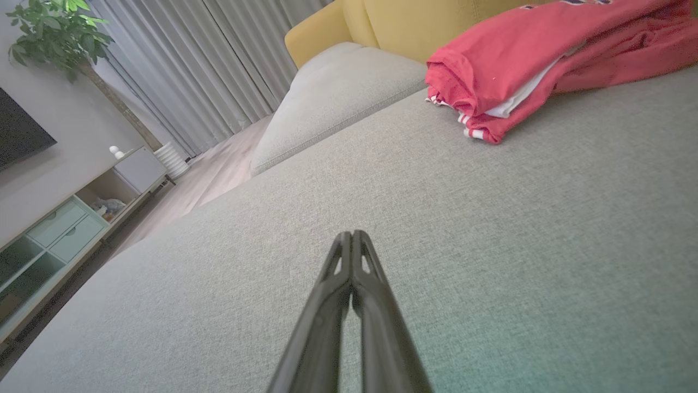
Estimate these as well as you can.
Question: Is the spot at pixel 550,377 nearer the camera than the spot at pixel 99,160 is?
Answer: Yes.

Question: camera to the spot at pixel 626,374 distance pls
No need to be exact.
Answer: ~10 cm.

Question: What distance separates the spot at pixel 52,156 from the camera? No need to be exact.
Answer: ~210 cm.

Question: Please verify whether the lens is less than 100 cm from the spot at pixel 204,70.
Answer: No.

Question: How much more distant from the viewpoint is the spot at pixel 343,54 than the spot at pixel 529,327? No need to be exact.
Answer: ~139 cm.

